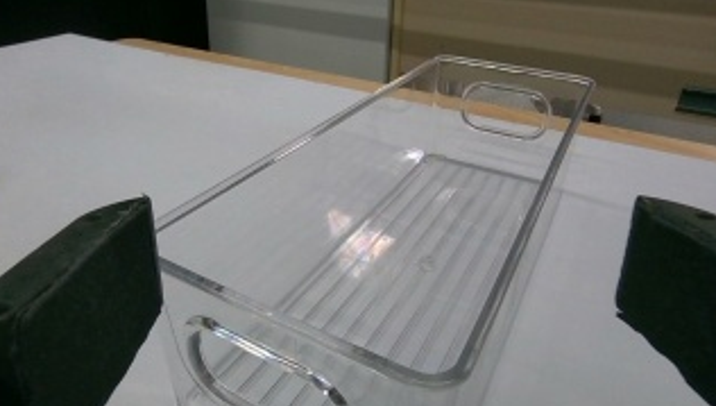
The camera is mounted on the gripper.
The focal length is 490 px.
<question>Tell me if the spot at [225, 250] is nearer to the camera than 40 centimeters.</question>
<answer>Yes.</answer>
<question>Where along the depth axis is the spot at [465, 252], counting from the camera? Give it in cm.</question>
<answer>25.9 centimeters.</answer>
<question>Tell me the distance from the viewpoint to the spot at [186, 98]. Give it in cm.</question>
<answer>45.0 centimeters.</answer>
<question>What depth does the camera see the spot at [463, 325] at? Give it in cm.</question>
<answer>21.4 centimeters.</answer>
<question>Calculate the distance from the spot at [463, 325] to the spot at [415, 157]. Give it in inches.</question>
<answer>5.9 inches.</answer>
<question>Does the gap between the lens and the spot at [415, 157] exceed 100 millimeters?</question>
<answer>Yes.</answer>
